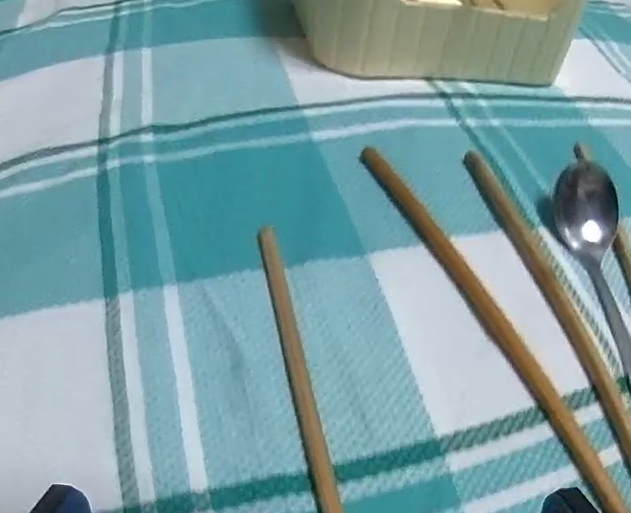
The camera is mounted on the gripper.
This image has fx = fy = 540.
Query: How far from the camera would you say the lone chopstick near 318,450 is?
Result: roughly 15.0 centimeters
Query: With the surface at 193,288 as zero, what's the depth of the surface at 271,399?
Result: roughly -2.5 centimeters
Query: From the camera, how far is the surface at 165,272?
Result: roughly 19.0 centimeters
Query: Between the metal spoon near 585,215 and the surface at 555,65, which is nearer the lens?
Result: the metal spoon near 585,215
